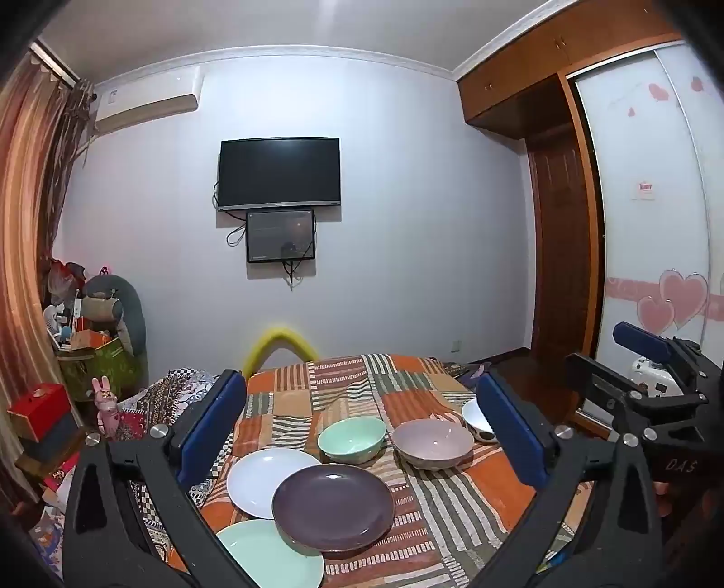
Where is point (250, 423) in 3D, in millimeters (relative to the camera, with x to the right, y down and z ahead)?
(-323, 375, 691)

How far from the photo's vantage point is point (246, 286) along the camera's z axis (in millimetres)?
1540

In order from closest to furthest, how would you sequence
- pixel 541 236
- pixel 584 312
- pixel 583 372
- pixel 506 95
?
pixel 583 372
pixel 506 95
pixel 584 312
pixel 541 236

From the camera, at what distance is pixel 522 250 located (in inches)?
86.33

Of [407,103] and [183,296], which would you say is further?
[407,103]

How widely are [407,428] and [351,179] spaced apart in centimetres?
152.1

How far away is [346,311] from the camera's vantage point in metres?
1.747

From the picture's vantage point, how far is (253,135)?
1.436 meters

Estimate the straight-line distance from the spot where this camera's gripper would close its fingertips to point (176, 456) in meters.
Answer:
0.092

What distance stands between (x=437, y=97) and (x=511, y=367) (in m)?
2.379

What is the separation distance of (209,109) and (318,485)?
2.007 m

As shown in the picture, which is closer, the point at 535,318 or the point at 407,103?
the point at 407,103

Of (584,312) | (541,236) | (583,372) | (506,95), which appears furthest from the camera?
(541,236)

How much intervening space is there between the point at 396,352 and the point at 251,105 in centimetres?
195.1

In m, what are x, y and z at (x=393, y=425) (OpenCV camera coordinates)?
(0.074, 0.315, 0.606)

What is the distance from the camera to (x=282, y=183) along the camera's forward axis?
4.792 ft

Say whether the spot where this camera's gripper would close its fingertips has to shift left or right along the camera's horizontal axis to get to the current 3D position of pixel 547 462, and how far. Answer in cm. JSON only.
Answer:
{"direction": "right", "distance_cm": 5.7}

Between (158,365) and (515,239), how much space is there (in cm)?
290.3

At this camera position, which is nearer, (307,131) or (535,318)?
(307,131)

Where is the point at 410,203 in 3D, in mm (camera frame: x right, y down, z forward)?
(324, -602, 1800)

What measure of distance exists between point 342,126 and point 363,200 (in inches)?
21.10

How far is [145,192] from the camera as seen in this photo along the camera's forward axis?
49.63 inches

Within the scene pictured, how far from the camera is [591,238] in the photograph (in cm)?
105.2

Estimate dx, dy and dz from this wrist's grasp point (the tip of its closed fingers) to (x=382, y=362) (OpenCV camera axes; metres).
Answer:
(0.070, 0.220, 0.855)

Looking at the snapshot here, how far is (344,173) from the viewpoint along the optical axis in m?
1.640

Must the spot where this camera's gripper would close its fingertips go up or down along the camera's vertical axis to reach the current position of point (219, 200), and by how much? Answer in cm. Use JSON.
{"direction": "up", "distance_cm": 55.6}

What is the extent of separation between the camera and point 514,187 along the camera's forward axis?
6.895ft
